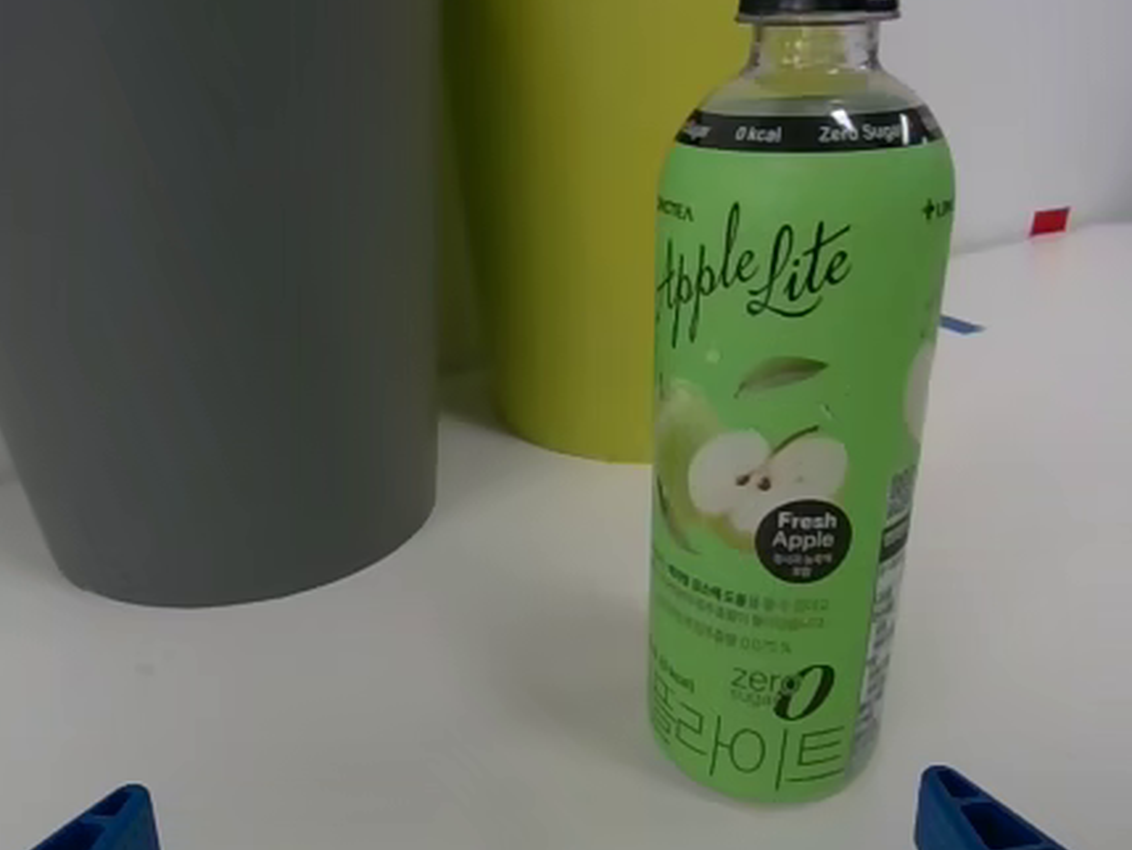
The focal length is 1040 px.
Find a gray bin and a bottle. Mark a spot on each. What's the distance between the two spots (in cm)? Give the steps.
Gray bin: pixel (180, 186), depth: about 29.6 cm
Bottle: pixel (806, 238), depth: about 20.0 cm
Difference in the image plane: about 16.0 cm
Depth difference = 29.6 - 20.0 = 9.6 cm
Total distance = sqrt(difference in the image plane^2 + depth difference^2) = sqrt(16.0^2 + 9.6^2) = 18.7 cm
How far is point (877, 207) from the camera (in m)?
0.20
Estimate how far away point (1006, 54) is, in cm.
70.6
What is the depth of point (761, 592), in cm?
23.7
